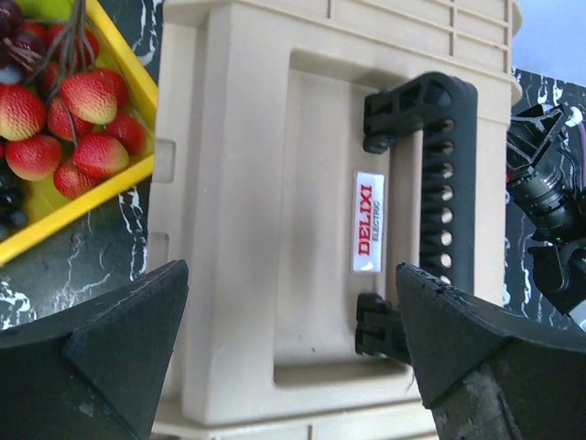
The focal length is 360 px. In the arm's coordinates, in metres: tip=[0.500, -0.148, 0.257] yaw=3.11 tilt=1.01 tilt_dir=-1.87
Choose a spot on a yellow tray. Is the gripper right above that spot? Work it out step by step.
Yellow tray: pixel (41, 208)
Spot straight below the gripper: (271, 267)
Offset right in the picture ≈ -0.145 m
Offset up in the picture ≈ 0.045 m
Picture right, in the arm's axes = (cos(yaw), sin(yaw)) = (cos(3.11), sin(3.11)) = (-1.000, 0.032)
Picture up, in the arm's axes = (-sin(yaw), cos(yaw)) = (-0.032, -1.000)
Move = offset right × picture right + offset up × picture up = -0.145 × (-1.000, 0.032) + 0.045 × (-0.032, -1.000) = (0.144, -0.050) m
New position = tip + move = (0.500, -0.148) + (0.144, -0.050) = (0.644, -0.198) m
Length of the move = √(0.144² + (-0.050)²) = 0.152 m
Lined up (within 0.02 m)? 0.152 ≥ 0.02, so no
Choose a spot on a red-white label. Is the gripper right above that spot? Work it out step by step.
Red-white label: pixel (369, 205)
Spot straight below the gripper: (271, 267)
Offset right in the picture ≈ 0.066 m
Offset up in the picture ≈ 0.036 m
Picture right, in the arm's axes = (cos(yaw), sin(yaw)) = (cos(3.11), sin(3.11)) = (-1.000, 0.032)
Picture up, in the arm's axes = (-sin(yaw), cos(yaw)) = (-0.032, -1.000)
Move = offset right × picture right + offset up × picture up = 0.066 × (-1.000, 0.032) + 0.036 × (-0.032, -1.000) = (-0.067, -0.034) m
New position = tip + move = (0.500, -0.148) + (-0.067, -0.034) = (0.433, -0.182) m
Length of the move = √((-0.067)² + (-0.034)²) = 0.075 m
Lined up (within 0.02 m)? 0.075 ≥ 0.02, so no
